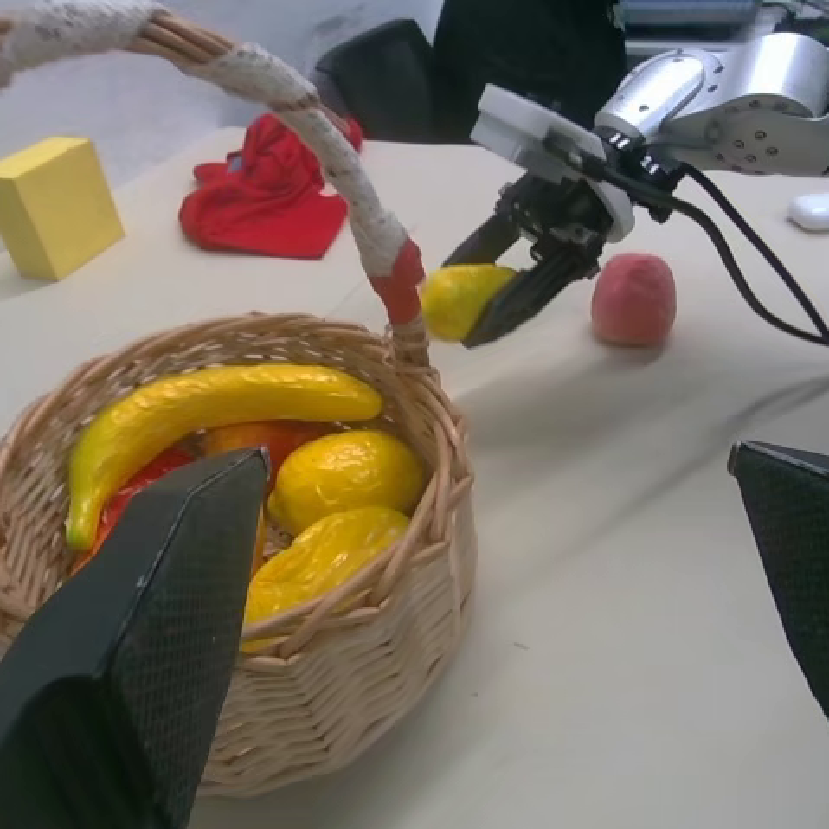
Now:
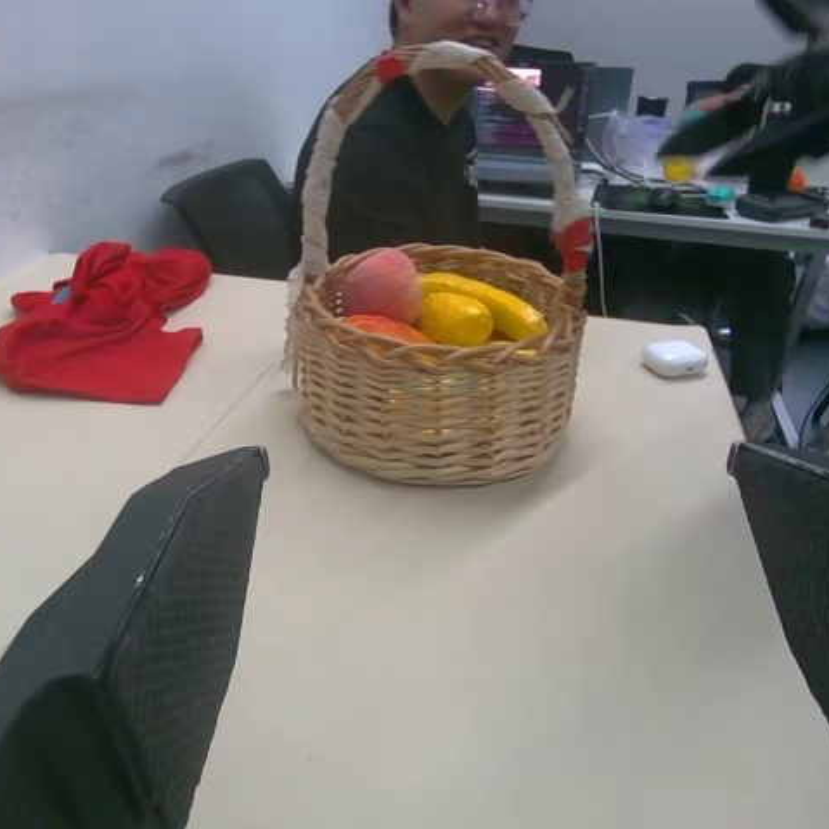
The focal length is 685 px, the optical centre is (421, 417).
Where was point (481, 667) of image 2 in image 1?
[584, 474]
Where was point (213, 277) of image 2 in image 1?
[364, 143]
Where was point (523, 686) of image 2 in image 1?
[618, 490]
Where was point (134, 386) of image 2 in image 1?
[298, 244]
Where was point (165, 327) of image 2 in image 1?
[322, 192]
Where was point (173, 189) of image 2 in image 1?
[326, 56]
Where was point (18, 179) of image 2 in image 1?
hidden
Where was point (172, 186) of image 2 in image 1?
[325, 53]
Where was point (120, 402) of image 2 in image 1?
[287, 257]
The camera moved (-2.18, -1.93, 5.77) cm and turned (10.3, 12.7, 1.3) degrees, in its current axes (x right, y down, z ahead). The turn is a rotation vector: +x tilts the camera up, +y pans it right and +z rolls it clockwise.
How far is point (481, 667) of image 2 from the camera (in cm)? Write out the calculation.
Same point in image 1: (584, 474)
Lens distortion: small
Corrected for the turn = (584, 474) rotated by (-10.3, -12.7, -1.3) degrees = (434, 596)
Disparity in y = 596 − 667 = -71 px
Pixels from centre = 596 − 417 = 179 px
Depth = (focal length × move down − pixels from centre × move ahead) / disparity = (685 × (-1.93) − 179 × 5.77) / (-71) = (-1322.05 − 1032.83) / (-71) = -2354.88 / (-71) = 33.2 cm
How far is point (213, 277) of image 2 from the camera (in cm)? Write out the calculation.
Same point in image 1: (364, 143)
Lens distortion: small
Corrected for the turn = (364, 143) rotated by (-10.3, -12.7, -1.3) degrees = (208, 272)
Disparity in x = 208 − 213 = -5 px, too small to triangulate
Depth ≈ 80.9 cm
